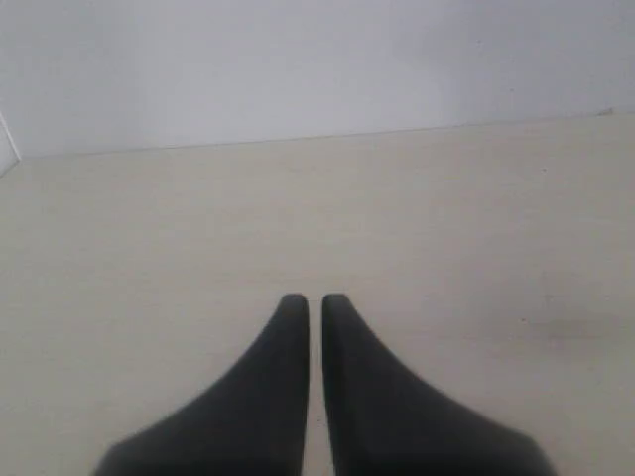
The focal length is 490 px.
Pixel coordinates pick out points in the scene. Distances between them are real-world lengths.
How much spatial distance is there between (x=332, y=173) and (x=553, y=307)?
0.924ft

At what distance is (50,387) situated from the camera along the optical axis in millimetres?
335

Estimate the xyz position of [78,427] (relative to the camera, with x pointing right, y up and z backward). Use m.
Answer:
(-0.147, -0.132, -0.307)

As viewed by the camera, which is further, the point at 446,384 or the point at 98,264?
the point at 98,264

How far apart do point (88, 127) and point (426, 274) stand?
477 millimetres

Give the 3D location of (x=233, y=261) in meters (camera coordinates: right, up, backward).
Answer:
(-0.074, -0.041, -0.438)

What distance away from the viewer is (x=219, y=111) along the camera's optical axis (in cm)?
62.4

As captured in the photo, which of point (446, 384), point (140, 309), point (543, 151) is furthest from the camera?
point (543, 151)

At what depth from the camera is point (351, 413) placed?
0.06 m

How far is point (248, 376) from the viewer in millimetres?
77

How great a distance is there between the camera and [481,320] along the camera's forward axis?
0.36 meters

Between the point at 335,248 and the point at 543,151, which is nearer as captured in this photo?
the point at 335,248

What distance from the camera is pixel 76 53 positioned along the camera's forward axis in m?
0.58

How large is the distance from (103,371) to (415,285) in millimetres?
239

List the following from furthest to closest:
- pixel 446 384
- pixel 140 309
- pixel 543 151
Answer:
1. pixel 543 151
2. pixel 140 309
3. pixel 446 384

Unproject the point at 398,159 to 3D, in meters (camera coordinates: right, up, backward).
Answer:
(0.099, 0.068, -0.583)

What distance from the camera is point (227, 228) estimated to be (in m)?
0.48

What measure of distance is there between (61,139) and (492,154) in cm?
54.5

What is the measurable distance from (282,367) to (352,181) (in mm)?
469

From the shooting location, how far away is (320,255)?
1.427 ft

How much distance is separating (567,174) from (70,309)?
0.50 metres

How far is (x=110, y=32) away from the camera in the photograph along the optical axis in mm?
562

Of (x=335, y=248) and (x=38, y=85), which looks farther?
(x=38, y=85)
